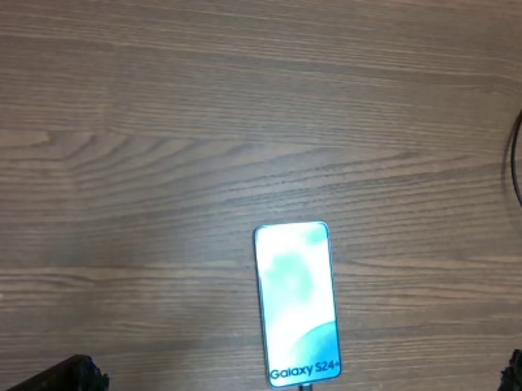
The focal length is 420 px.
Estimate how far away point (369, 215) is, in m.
0.457
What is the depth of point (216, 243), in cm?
41.3
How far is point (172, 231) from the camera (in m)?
0.403
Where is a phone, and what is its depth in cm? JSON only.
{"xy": [293, 248], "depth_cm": 42.4}
